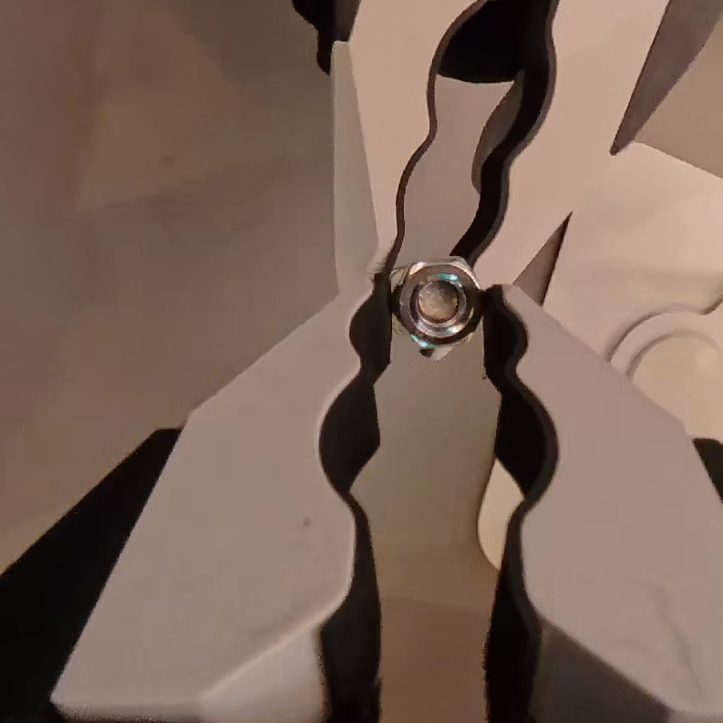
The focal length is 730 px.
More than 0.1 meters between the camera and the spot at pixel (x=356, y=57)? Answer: Yes
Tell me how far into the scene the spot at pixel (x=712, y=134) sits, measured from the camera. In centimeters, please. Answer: Roughly 36.5 centimeters
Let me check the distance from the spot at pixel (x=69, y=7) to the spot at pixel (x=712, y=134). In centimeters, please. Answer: Roughly 30.6 centimeters
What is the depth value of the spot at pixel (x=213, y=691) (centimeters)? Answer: Roughly 6.6 centimeters
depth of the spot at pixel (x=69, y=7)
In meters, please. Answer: Roughly 0.312 meters
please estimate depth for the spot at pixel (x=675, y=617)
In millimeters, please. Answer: Roughly 68 millimeters
